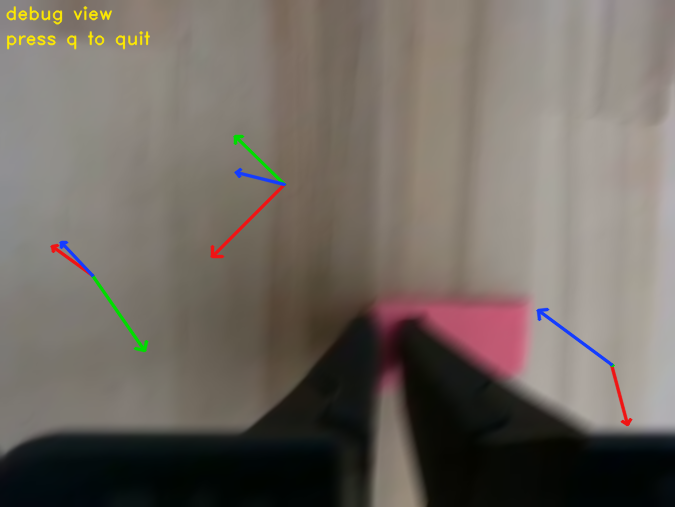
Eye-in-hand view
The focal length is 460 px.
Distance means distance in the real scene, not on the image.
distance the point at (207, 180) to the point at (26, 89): 34 mm
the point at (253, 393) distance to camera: 100 mm
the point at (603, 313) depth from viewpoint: 125 mm
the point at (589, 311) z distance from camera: 124 mm
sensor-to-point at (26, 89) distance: 82 mm
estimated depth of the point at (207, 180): 92 mm
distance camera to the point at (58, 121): 84 mm
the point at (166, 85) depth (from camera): 88 mm
